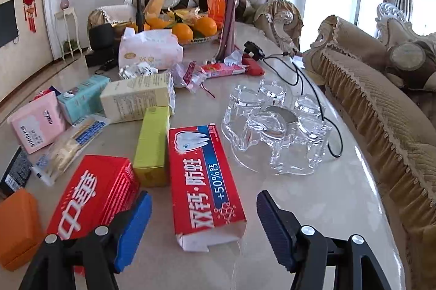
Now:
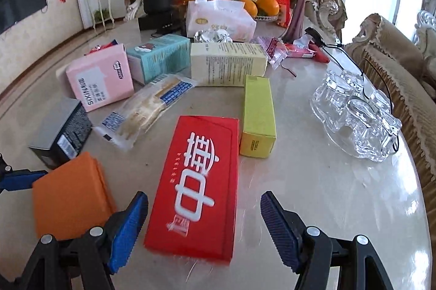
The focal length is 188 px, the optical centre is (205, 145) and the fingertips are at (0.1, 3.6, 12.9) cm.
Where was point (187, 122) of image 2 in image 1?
[86, 161]
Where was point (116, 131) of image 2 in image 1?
[44, 170]
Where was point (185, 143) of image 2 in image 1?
[78, 179]
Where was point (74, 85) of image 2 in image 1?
[18, 132]
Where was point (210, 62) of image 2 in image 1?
[117, 101]
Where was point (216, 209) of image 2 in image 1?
[80, 233]
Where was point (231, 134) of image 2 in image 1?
[114, 171]
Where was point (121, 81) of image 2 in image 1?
[51, 126]
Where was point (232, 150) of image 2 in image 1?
[109, 186]
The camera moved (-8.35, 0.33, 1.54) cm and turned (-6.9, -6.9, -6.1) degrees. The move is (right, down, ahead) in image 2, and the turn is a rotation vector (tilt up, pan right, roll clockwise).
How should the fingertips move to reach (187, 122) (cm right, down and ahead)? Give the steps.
Match in image 1: (86, 161)
Lens distortion: too large to triangulate
Depth by eye ≈ 13.8 cm
Right of the camera = (x - centre x) * depth / focal length = (187 - 205) * 13.8 / 188 = -1.3 cm
Down from the camera = (y - centre y) * depth / focal length = (122 - 145) * 13.8 / 188 = -1.7 cm
Offset = (right, down, depth) - fingertips = (-1.3, -1.7, 13.8) - (0.1, 3.6, 12.9) = (-1.4, -5.3, 0.9) cm
If I closed now, would that point be between the fingertips? no
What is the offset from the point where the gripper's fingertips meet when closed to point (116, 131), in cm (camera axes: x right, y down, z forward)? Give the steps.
Match in image 1: (44, 170)
Lens distortion: too large to triangulate
Depth by eye ≈ 16.4 cm
Right of the camera ≈ -8.4 cm
Down from the camera ≈ -1.3 cm
Offset = (right, down, depth) - fingertips = (-8.4, -1.3, 16.4) - (0.1, 3.6, 12.9) = (-8.5, -4.9, 3.5) cm
If I closed now, would that point be between the fingertips? no
